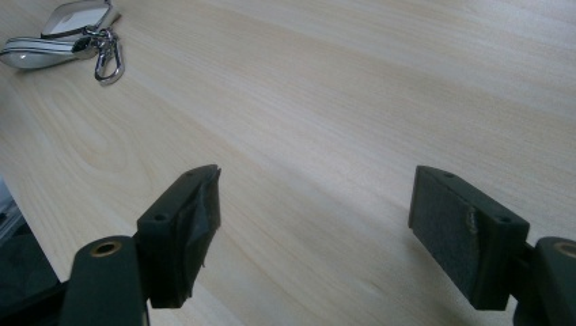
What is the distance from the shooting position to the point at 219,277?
0.426ft

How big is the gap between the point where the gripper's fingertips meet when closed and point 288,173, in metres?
0.03

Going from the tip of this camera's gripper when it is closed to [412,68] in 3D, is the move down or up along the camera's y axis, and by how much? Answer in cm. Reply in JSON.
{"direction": "up", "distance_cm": 5.3}

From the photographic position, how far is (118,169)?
17.7 cm

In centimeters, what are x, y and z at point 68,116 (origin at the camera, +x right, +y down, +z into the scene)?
(-16.2, -3.5, 21.7)

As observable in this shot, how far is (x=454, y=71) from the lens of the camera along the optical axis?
13.7 centimetres

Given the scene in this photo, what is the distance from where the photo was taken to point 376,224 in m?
0.12

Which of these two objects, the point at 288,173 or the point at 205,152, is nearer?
the point at 288,173

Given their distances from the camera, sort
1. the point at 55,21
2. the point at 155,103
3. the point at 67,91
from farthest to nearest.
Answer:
the point at 55,21 → the point at 67,91 → the point at 155,103

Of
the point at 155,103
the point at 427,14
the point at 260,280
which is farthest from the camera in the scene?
the point at 155,103

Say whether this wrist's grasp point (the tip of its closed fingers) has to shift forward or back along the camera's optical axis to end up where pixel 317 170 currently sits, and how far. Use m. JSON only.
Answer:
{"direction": "forward", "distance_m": 0.025}

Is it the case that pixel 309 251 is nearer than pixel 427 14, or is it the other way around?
pixel 309 251

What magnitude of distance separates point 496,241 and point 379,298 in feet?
0.18

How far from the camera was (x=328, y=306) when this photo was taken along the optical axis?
0.11m

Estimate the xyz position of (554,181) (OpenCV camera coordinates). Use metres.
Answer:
(0.097, 0.007, 0.106)

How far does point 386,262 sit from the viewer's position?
112 millimetres

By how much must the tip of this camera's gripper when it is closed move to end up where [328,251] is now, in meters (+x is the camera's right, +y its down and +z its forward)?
(0.008, 0.030, 0.008)

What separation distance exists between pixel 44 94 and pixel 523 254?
317 millimetres

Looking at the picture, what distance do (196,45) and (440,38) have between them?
152mm

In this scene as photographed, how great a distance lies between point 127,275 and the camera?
56mm

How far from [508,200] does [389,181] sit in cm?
4.3

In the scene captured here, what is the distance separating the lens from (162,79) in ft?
0.66

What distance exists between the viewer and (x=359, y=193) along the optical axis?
127mm

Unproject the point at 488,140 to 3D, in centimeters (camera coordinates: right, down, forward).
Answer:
(8.2, -0.9, 11.9)

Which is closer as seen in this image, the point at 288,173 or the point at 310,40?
the point at 288,173

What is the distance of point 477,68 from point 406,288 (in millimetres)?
102

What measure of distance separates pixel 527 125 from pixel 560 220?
0.04 metres
